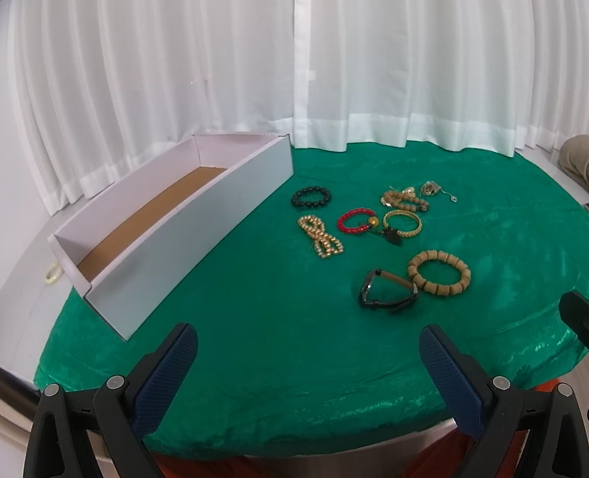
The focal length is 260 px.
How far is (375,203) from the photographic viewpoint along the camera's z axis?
464 mm

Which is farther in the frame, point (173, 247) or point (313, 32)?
point (313, 32)

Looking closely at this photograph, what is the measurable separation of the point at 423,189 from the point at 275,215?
0.29 m

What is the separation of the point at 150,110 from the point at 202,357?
752 mm

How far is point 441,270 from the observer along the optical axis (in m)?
0.32

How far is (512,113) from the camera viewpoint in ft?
1.71

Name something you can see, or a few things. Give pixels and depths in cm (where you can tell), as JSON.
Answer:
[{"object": "long white rectangular box", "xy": [189, 228], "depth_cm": 36.9}, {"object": "tan strap", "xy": [389, 291], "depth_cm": 30.9}, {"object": "chain", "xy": [434, 190]}, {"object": "woven gold bangle", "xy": [402, 223]}, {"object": "glossy black bead bracelet", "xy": [311, 196]}, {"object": "pale ring", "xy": [54, 272]}]

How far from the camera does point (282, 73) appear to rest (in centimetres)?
60.9

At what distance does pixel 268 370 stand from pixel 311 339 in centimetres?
5.9

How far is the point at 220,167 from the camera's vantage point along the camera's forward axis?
675 millimetres

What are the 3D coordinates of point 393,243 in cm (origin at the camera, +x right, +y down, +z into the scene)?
(14.8, 0.5, 37.6)

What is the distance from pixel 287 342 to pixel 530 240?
45.2 centimetres

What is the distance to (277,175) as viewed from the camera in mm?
535

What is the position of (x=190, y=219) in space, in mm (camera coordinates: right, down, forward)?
(-153, -30, 367)

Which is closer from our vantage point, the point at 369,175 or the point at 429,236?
the point at 429,236

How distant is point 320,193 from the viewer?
511mm

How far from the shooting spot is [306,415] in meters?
0.21

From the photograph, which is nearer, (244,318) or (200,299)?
(244,318)
